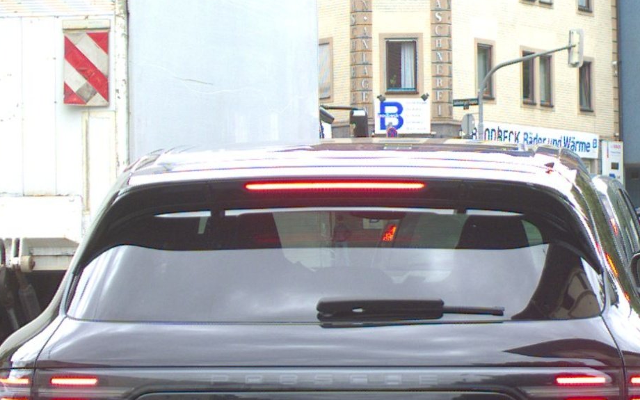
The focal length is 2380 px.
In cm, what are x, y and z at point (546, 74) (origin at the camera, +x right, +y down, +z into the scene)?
(731, -404, 7682)

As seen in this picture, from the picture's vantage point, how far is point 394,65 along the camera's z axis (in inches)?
2715

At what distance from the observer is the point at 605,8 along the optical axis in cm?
7697

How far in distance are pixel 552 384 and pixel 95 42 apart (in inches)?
306

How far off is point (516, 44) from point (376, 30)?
4932 mm

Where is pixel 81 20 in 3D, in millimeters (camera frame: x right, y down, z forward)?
(-1316, -984, 13207)

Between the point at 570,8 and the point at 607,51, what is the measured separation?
2.87 m

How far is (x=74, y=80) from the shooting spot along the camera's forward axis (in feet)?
43.5

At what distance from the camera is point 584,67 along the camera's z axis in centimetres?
7519

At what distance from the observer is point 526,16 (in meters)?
72.1

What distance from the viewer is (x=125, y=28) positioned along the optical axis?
13.2 m

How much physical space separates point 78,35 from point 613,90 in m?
64.8

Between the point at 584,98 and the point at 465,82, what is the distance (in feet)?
24.3

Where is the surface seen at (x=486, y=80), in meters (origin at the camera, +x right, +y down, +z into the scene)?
(4.91, -3.49, 70.02)

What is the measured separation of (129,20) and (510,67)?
2311 inches

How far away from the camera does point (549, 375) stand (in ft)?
18.2

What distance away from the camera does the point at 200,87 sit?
14272mm

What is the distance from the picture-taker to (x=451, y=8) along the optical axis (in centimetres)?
6908
